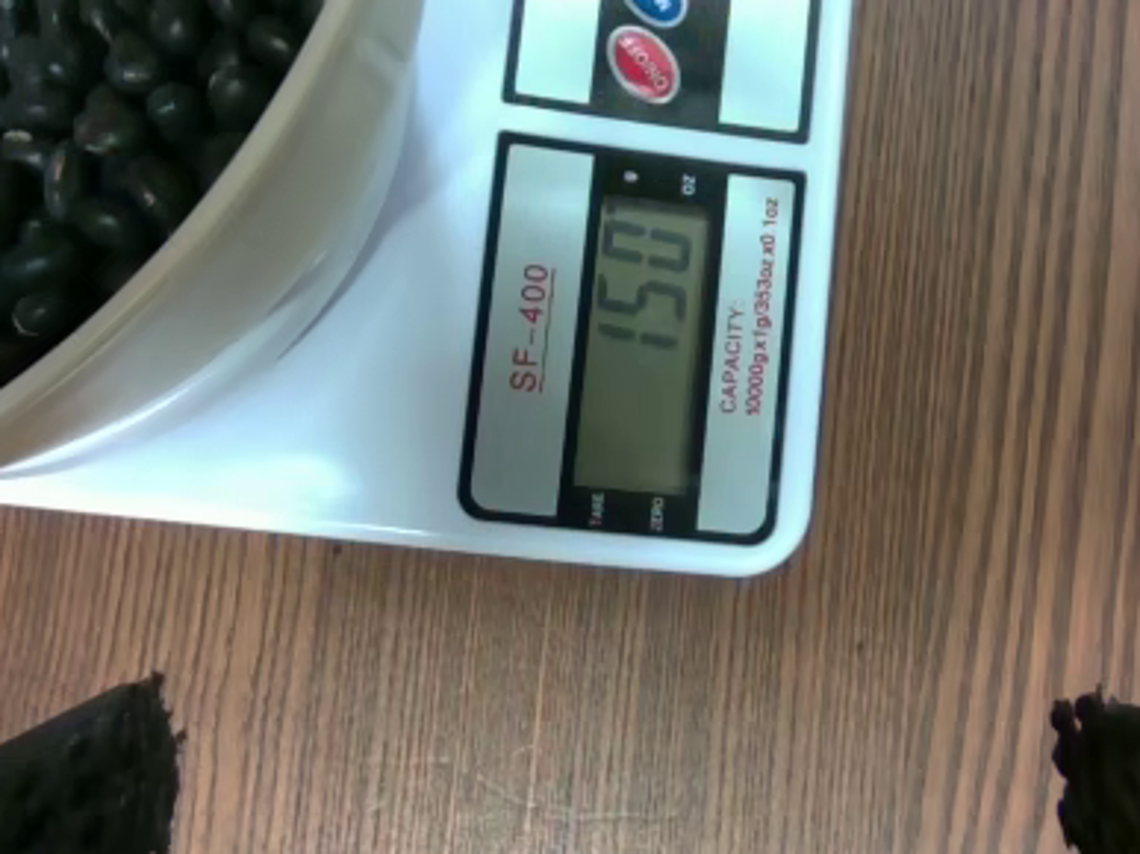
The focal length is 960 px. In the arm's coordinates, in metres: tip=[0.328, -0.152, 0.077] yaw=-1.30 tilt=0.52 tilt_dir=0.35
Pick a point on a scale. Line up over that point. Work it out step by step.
Scale: at (543, 393)
Going straight down, the gripper lands at: (657, 613)
Offset right in the image ≈ -0.020 m
Offset up in the image ≈ 0.040 m
Image right, in the arm's axes = (cos(yaw), sin(yaw)) = (cos(-1.30), sin(-1.30)) = (0.267, -0.964)
Image up, in the arm's axes = (-sin(yaw), cos(yaw)) = (0.964, 0.267)
Move = offset right * image right + offset up * image up = -0.020 * (0.267, -0.964) + 0.040 * (0.964, 0.267) = (0.033, 0.030) m
Target = tip + move = (0.328, -0.152) + (0.033, 0.030) = (0.361, -0.122) m
Distance to move = sqrt(0.033^2 + 0.030^2) = 0.045 m
Lined up already (within 0.02 m)? 0.045 >= 0.02, so no
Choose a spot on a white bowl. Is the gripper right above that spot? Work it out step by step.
White bowl: at (248, 269)
Going straight down, the gripper lands at: (657, 613)
Offset right in the image ≈ -0.042 m
Offset up in the image ≈ 0.048 m
Image right, in the arm's axes = (cos(yaw), sin(yaw)) = (cos(-1.30), sin(-1.30)) = (0.267, -0.964)
Image up, in the arm's axes = (-sin(yaw), cos(yaw)) = (0.964, 0.267)
Move = offset right * image right + offset up * image up = -0.042 * (0.267, -0.964) + 0.048 * (0.964, 0.267) = (0.035, 0.053) m
Target = tip + move = (0.328, -0.152) + (0.035, 0.053) = (0.363, -0.099) m
Distance to move = sqrt(0.035^2 + 0.053^2) = 0.064 m
Lined up (within 0.02 m)? 0.064 >= 0.02, so no
